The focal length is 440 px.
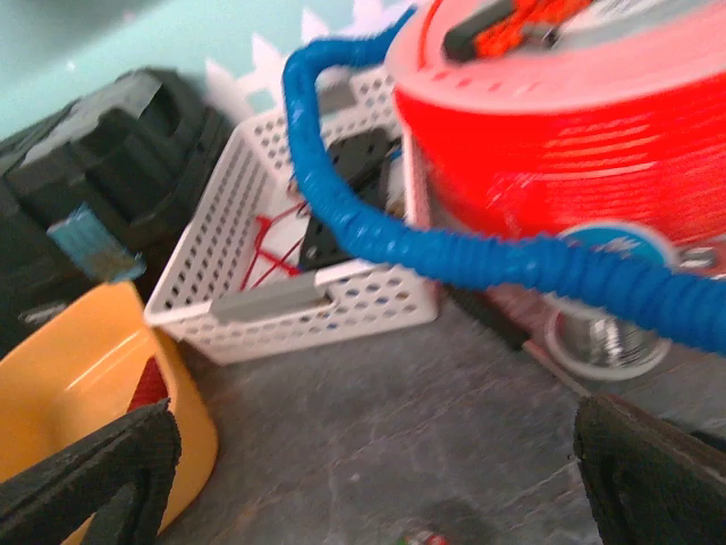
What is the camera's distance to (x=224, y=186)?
1.463ft

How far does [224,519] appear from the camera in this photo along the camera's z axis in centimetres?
27.8

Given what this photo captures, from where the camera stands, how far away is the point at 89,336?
1.398 feet

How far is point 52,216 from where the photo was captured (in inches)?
14.19

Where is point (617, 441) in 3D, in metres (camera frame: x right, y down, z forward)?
(0.046, 0.030, 0.078)

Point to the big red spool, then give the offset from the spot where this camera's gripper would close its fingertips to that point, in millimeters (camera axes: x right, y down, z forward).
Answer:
(545, 137), offset (102, -106, 147)

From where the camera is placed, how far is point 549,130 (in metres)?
0.238

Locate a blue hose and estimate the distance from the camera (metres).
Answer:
(454, 260), 0.209 metres

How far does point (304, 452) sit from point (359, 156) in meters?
0.296

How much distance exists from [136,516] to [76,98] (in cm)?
55.4

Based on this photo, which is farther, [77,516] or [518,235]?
[518,235]

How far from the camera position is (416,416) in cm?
27.3

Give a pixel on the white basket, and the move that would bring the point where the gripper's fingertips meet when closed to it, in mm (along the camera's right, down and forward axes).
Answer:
(283, 299), offset (-49, -15, 179)

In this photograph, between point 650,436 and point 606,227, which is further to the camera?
point 606,227

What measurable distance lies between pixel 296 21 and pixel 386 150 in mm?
164

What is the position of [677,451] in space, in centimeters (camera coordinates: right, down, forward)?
(4.6, 2.6, 6.4)

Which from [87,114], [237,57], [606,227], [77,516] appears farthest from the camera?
[237,57]

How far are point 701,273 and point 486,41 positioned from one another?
0.637ft

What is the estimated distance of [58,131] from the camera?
0.390 meters

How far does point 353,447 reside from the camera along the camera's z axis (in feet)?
0.905
